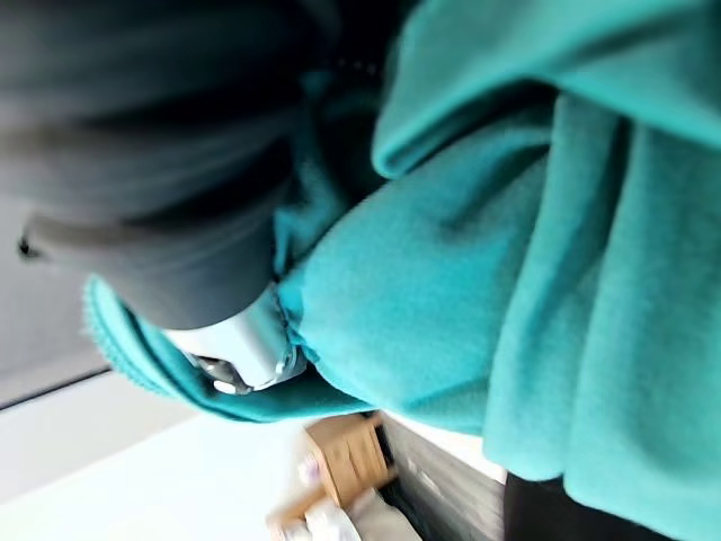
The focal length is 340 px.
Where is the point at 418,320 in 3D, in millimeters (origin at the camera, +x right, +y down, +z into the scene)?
(16, 9, 81)

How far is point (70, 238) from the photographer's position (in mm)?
77

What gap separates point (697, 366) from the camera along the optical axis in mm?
60

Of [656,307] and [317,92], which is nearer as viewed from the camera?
[656,307]

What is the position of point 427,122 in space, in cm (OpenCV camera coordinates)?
(1.6, -3.3, 7.0)

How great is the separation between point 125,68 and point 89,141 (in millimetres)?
15

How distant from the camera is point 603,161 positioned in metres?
0.063

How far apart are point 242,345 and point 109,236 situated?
4.9 cm

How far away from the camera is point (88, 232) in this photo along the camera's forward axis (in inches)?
3.03

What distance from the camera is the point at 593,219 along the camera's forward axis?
6.6cm

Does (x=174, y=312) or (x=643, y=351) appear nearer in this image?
(x=643, y=351)

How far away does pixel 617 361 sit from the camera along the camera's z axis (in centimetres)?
6.5

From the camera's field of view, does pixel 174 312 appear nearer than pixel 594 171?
No

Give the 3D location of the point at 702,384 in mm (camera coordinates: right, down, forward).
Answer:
(64, 18, 60)

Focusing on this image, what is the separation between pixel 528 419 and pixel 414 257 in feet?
0.149

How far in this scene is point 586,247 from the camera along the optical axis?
0.068 m

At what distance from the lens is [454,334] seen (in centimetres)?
8.0

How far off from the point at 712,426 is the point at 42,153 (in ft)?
0.432

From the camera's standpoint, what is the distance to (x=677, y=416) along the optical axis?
0.204 feet
